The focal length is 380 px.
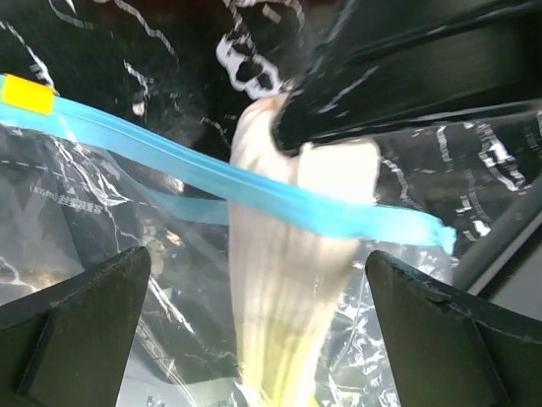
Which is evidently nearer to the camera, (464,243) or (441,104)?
(441,104)

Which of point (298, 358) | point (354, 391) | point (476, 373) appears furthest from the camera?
point (354, 391)

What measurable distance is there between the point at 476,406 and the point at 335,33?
99 mm

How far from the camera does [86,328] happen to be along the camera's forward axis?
0.094 metres

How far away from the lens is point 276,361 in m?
0.153

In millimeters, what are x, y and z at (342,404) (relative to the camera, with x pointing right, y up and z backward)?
(43, -120, -226)

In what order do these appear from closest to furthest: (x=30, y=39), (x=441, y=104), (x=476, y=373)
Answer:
(x=476, y=373), (x=441, y=104), (x=30, y=39)

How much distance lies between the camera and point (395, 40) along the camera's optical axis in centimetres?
10.7

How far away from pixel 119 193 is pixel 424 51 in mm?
144

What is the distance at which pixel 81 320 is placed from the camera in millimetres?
91

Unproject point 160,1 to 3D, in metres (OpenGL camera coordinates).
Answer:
(-0.056, 0.102, -0.193)

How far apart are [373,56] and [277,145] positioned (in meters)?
0.041

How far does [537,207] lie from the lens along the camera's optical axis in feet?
0.964

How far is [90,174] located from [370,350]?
18.5 cm

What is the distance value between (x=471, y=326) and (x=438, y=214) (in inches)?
7.65

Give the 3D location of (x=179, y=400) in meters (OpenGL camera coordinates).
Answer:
(-0.047, -0.100, -0.191)

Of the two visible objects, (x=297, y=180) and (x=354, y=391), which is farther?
(x=354, y=391)

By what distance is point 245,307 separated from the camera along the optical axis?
15.0 cm

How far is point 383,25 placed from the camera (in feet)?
0.348

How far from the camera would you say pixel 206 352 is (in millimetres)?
197

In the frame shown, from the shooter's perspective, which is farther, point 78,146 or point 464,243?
point 464,243

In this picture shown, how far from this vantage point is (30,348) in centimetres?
7.2

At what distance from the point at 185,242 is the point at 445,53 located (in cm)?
14.2
